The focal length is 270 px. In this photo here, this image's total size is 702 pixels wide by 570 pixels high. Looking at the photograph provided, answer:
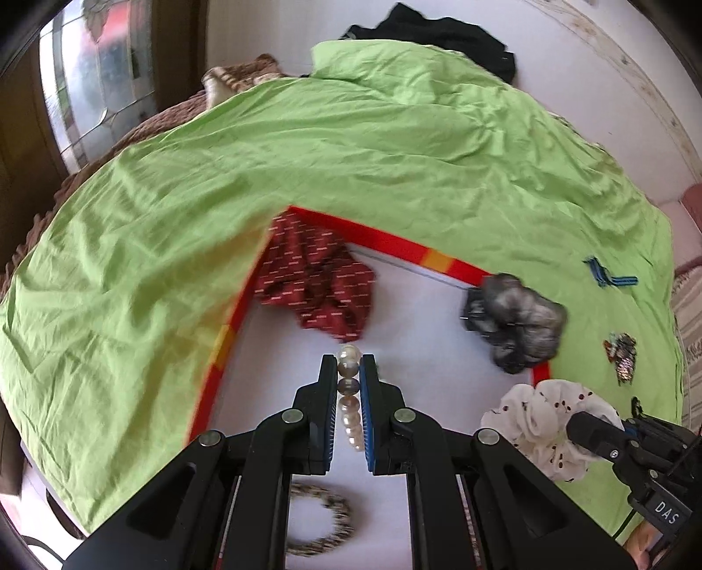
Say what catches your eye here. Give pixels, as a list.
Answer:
- pearl bracelet [349, 397]

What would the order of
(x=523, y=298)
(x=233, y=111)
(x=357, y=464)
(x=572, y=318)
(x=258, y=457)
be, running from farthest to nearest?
(x=233, y=111) > (x=572, y=318) > (x=523, y=298) > (x=357, y=464) > (x=258, y=457)

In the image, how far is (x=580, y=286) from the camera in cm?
31.9

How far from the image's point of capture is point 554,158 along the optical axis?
37.8 cm

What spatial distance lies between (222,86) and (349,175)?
346 mm

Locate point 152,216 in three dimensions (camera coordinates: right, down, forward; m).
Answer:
(-0.179, -0.070, 0.190)

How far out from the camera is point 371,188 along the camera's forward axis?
0.289 metres

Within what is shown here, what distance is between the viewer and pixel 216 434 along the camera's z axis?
6.7cm

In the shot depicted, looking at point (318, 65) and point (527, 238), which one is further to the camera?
point (318, 65)

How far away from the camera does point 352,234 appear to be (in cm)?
22.5

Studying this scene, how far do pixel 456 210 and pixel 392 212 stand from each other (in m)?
0.104

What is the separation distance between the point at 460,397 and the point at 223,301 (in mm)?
194

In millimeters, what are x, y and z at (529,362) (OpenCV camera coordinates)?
(148, 57, 180)

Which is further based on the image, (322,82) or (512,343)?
(322,82)

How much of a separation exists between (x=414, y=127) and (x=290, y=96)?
8.29 inches

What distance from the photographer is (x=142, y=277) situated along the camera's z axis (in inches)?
6.13

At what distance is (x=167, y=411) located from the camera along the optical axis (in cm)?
13.0

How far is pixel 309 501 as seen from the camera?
0.409ft
